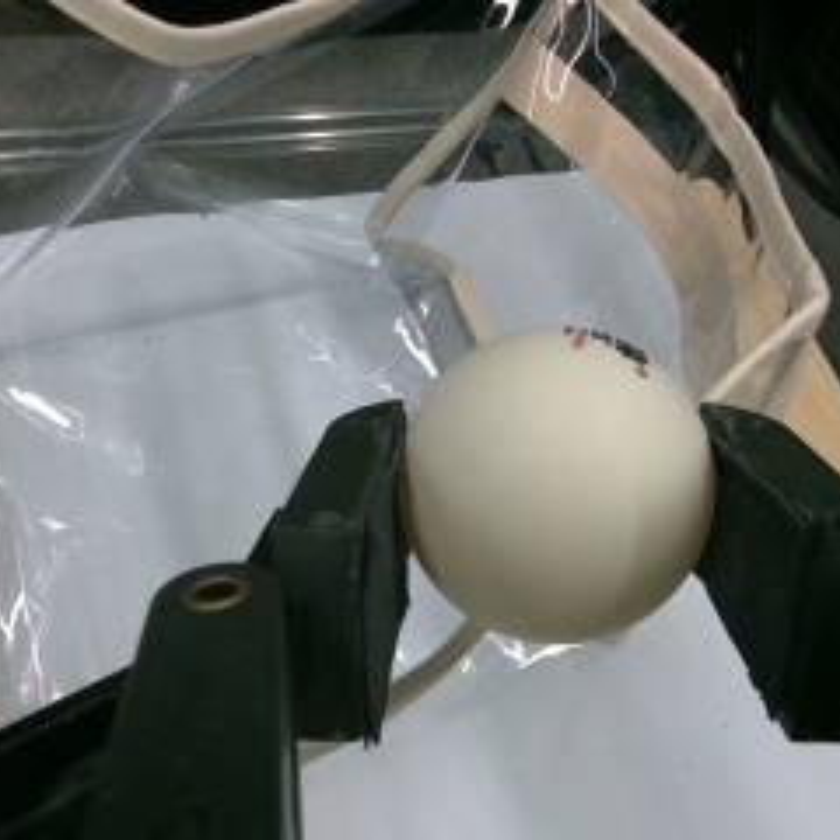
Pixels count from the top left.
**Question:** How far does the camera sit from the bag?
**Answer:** 37.4 centimeters

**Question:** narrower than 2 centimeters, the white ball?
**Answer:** no

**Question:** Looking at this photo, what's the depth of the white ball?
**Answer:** 8.2 centimeters

